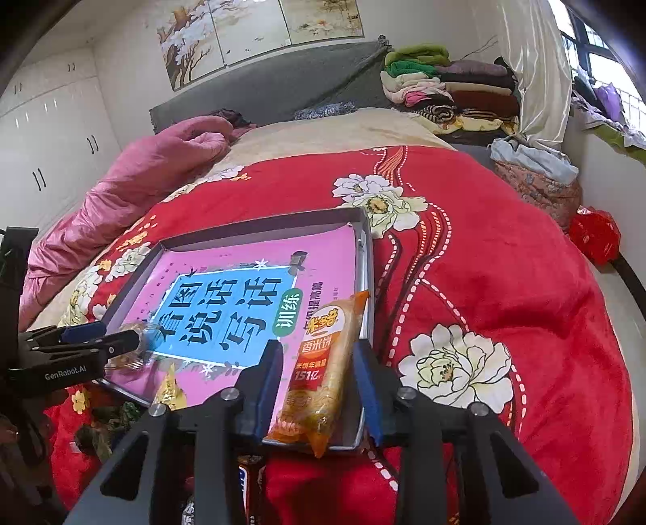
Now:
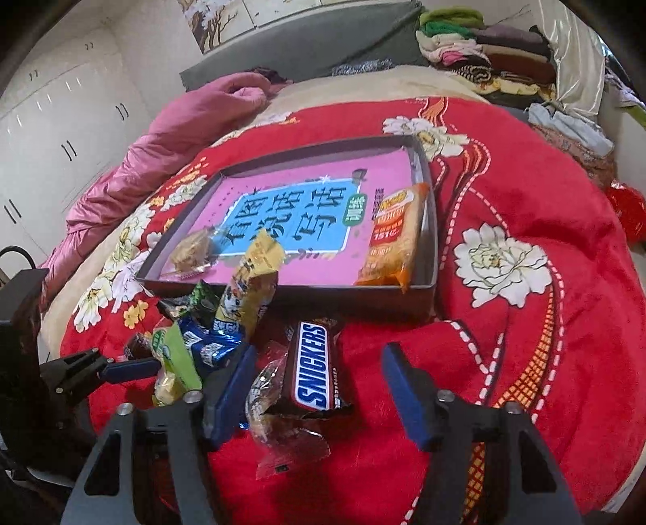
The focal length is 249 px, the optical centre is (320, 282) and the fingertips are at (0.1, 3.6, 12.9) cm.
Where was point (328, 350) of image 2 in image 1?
[247, 497]
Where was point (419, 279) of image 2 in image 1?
[343, 435]
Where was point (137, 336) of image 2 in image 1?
[82, 427]
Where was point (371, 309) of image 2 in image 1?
[294, 451]
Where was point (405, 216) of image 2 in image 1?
[330, 353]
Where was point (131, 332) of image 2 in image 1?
[79, 419]
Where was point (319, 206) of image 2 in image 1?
[251, 304]
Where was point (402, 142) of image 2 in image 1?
[349, 217]
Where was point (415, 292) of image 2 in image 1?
[335, 452]
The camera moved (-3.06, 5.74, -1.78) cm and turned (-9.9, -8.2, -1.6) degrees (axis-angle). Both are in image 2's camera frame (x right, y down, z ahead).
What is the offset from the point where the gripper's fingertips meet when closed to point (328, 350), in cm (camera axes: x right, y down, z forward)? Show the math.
Match in image 1: (247, 497)
Lens distortion: too large to triangulate
Depth: about 12.9 cm
Right of the camera = (x - centre x) * depth / focal length = (328 - 320) * 12.9 / 249 = 0.4 cm
Down from the camera = (y - centre y) * depth / focal length = (350 - 282) * 12.9 / 249 = 3.5 cm
Offset = (right, down, depth) - fingertips = (0.4, 3.5, 12.9) - (0.1, 3.6, 12.9) = (0.3, -0.1, 0.0) cm
Between the fingers? yes
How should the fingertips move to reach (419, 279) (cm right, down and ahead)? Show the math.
Match in image 1: (343, 435)
Lens distortion: too large to triangulate
Depth: about 13.0 cm
Right of the camera: about 5.5 cm
Down from the camera: about -0.2 cm
Offset = (right, down, depth) - fingertips = (5.5, -0.2, 13.0) - (0.1, 3.6, 12.9) = (5.4, -3.8, 0.1) cm
Between the fingers? no
